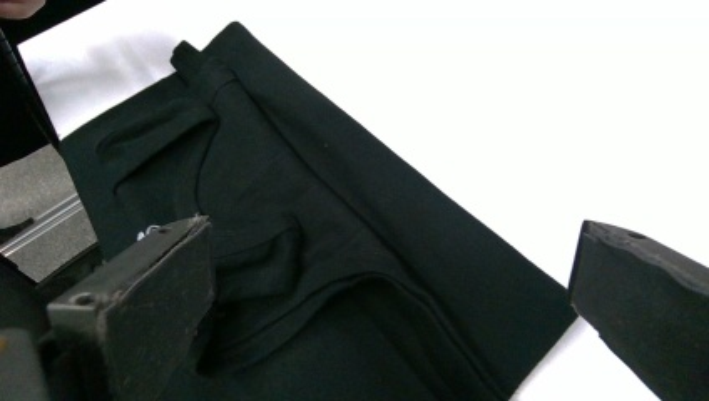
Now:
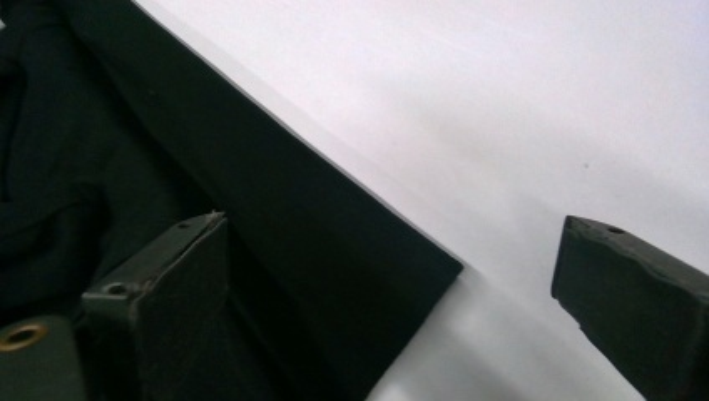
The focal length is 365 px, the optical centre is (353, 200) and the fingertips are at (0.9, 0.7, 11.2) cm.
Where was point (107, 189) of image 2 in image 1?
[299, 217]
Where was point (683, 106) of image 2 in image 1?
out of view
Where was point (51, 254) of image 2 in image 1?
[275, 264]
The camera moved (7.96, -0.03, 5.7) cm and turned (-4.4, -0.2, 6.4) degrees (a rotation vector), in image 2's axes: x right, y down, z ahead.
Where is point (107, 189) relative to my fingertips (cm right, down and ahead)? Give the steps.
Match in image 1: (299, 217)
Lens distortion: small
Corrected for the turn = (299, 217) rotated by (4.4, 0.2, -6.4) degrees = (301, 195)
Parallax in x = 301 - 107 = 194 px
Pixels from centre = 301 - 353 = -52 px
Depth = (focal length * move right - pixels from centre * move ahead) / parallax = (365 * 7.96 - (-52) * 5.7) / 194 = (2905.4 - (-296.4)) / 194 = 3201.8 / 194 = 16.5 cm
Right of the camera = (x - centre x) * depth / focal length = (107 - 353) * 16.5 / 365 = -11.1 cm
Down from the camera = (y - centre y) * depth / focal length = (189 - 200) * 16.5 / 365 = -0.5 cm
From the fingertips = (right, down, depth) - fingertips = (-11.1, -0.5, 16.5) - (0.9, 0.7, 11.2) = (-12.0, -1.2, 5.3) cm
Between the fingers? no
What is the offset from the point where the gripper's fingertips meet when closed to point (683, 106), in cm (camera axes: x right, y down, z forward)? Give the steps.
Match in image 1: out of view, so can't triangulate
Estimated depth ≈ 13.8 cm
Right of the camera = (x - centre x) * depth / focal length = (683 - 353) * 13.8 / 365 = 12.5 cm
Down from the camera = (y - centre y) * depth / focal length = (106 - 200) * 13.8 / 365 = -3.6 cm
From the fingertips = (right, down, depth) - fingertips = (12.5, -3.6, 13.8) - (0.9, 0.7, 11.2) = (11.6, -4.3, 2.6) cm
Between the fingers? no
